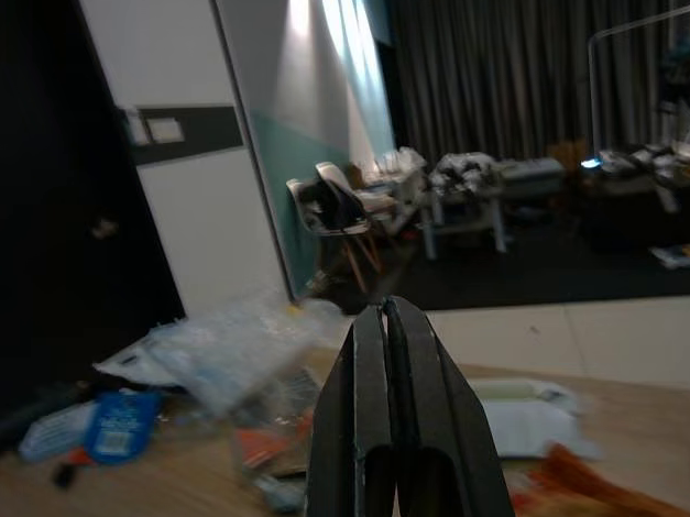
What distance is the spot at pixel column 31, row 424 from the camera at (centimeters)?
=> 53.2 cm
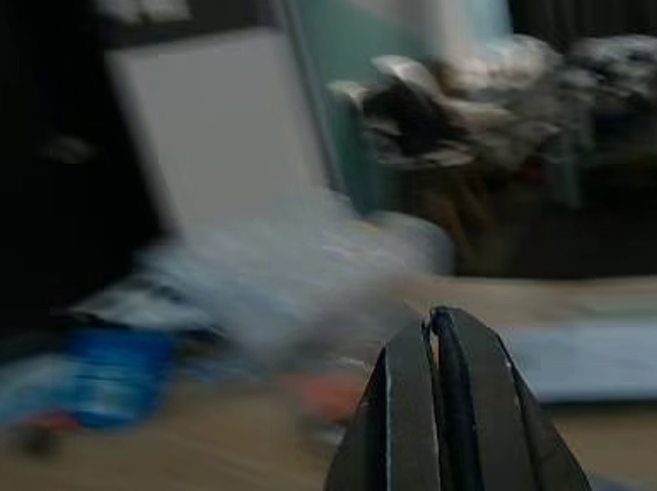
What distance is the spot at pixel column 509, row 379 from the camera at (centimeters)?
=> 8.3 cm
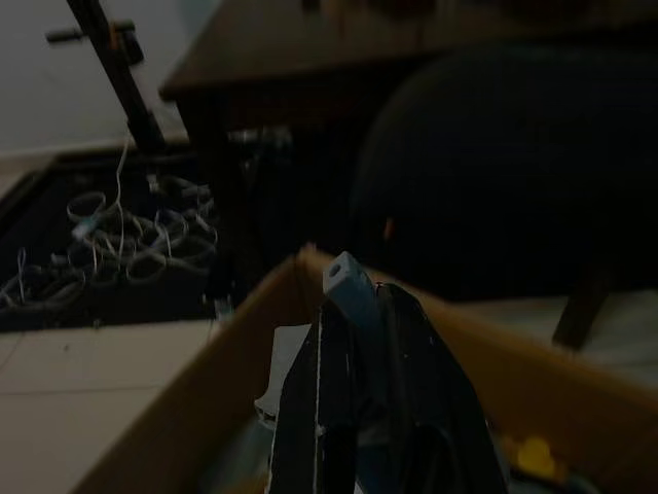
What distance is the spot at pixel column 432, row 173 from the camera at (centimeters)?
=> 39.9 cm
